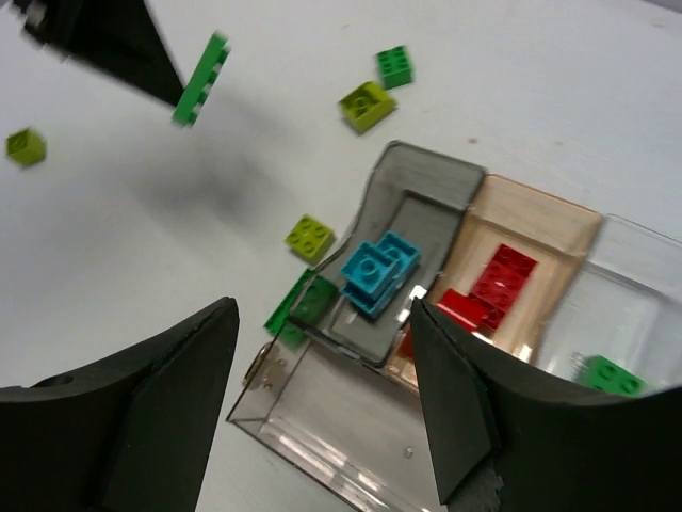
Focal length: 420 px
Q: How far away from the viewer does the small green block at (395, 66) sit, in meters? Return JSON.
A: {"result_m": 0.407}
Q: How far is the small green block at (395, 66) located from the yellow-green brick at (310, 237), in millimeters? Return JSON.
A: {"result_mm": 193}
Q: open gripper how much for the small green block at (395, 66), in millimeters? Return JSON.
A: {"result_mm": 34}
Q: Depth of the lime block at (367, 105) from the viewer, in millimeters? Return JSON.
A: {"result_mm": 397}
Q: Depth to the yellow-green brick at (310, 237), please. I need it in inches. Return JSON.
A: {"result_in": 14.2}
